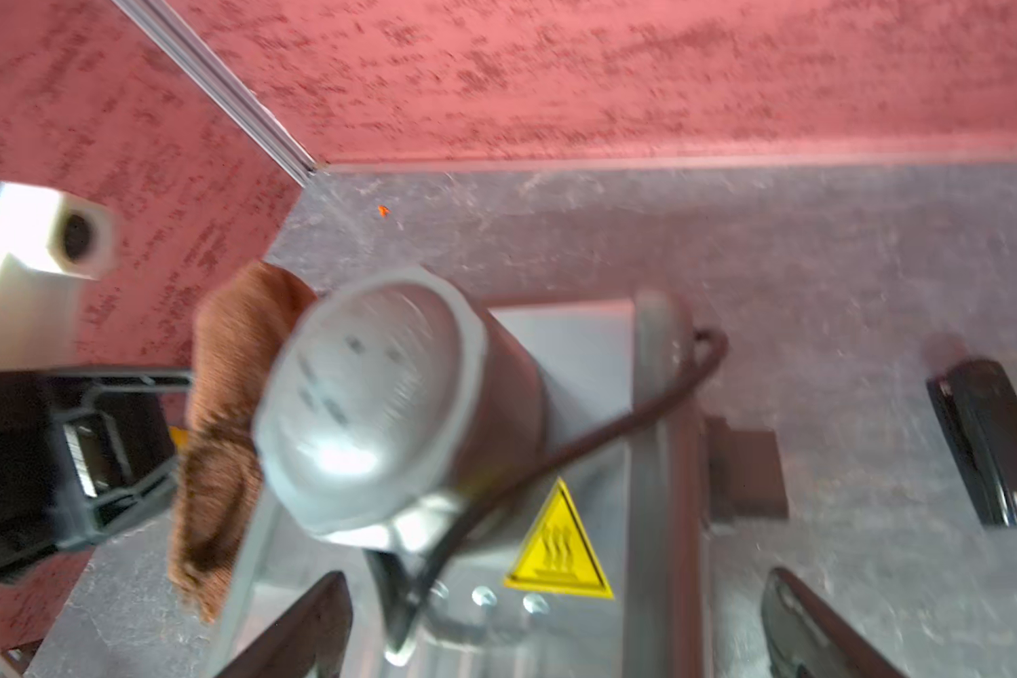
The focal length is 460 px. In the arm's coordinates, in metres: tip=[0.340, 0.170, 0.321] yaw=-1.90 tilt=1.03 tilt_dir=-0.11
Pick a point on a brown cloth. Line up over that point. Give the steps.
Brown cloth: at (247, 317)
Spot straight below the gripper: (598, 608)
Gap right in the image: about -0.137 m
Gap up in the image: about 0.098 m
Image right, in the arm's axes = (cos(yaw), sin(yaw)) = (cos(-1.90), sin(-1.90)) = (-0.323, -0.946)
Image up, in the arm's axes = (-sin(yaw), cos(yaw)) = (0.946, -0.323)
Move = gap right * image right + gap up * image up = -0.137 * (-0.323, -0.946) + 0.098 * (0.946, -0.323) = (0.137, 0.098) m
New position = tip + move = (0.340, 0.170) + (0.137, 0.098) = (0.477, 0.268) m
Distance to move = sqrt(0.137^2 + 0.098^2) = 0.168 m
Lined up before moving (within 0.02 m)? 0.168 >= 0.02, so no
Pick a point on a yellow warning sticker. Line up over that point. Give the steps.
Yellow warning sticker: at (554, 565)
Spot straight below the gripper: (598, 608)
Gap right in the image: about -0.012 m
Gap up in the image: about 0.011 m
Image right, in the arm's axes = (cos(yaw), sin(yaw)) = (cos(-1.90), sin(-1.90)) = (-0.323, -0.946)
Image up, in the arm's axes = (-sin(yaw), cos(yaw)) = (0.946, -0.323)
Move = gap right * image right + gap up * image up = -0.012 * (-0.323, -0.946) + 0.011 * (0.946, -0.323) = (0.014, 0.008) m
New position = tip + move = (0.340, 0.170) + (0.014, 0.008) = (0.354, 0.178) m
Distance to move = sqrt(0.014^2 + 0.008^2) = 0.016 m
Lined up before moving (within 0.02 m)? 0.016 < 0.02, so yes
